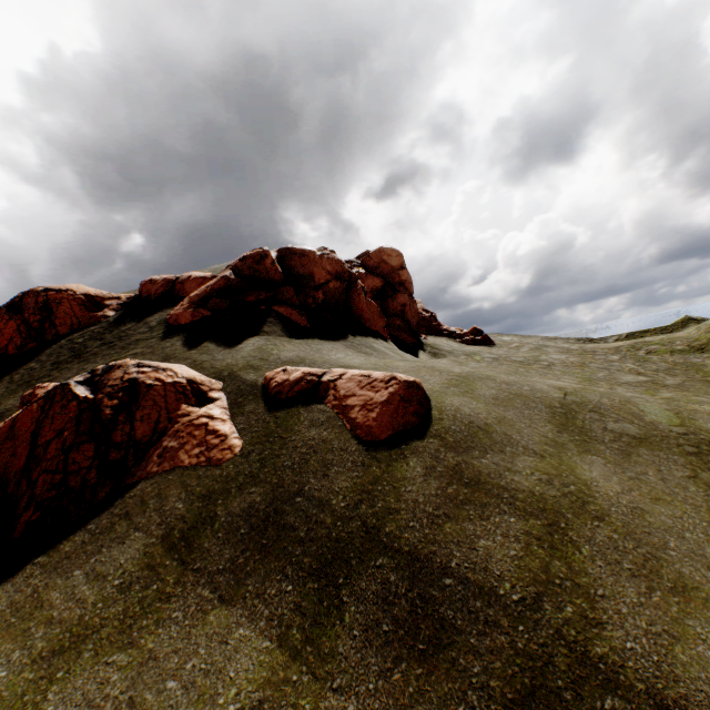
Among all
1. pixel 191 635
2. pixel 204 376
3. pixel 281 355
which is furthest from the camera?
pixel 281 355

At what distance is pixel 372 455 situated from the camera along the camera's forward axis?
8.26 m

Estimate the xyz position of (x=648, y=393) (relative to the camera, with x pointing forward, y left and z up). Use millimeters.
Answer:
(18875, -15601, -2035)

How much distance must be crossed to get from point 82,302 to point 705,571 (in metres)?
25.5

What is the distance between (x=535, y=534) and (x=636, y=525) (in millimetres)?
2338

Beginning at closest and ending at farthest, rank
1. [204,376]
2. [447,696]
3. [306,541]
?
[447,696] < [306,541] < [204,376]

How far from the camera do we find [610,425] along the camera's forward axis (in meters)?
11.2

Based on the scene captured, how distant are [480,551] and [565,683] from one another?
1850 mm

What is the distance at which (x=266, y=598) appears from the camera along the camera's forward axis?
594cm

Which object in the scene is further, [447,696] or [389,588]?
[389,588]

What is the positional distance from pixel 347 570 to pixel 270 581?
137cm

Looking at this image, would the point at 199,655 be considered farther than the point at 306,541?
No

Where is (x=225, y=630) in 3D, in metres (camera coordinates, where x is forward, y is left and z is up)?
(5.59, 2.03, -4.34)

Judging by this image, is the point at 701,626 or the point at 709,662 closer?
the point at 709,662

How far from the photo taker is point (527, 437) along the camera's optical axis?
940cm

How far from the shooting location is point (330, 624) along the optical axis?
5461 mm

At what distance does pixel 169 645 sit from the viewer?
215 inches

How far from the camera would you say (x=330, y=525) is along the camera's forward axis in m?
6.82

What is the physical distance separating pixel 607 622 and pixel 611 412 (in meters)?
8.73

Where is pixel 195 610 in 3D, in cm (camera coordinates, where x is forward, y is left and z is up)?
(591, 265, -426)

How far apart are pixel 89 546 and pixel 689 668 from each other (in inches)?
398

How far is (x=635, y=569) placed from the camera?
237 inches

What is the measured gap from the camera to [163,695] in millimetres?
4859
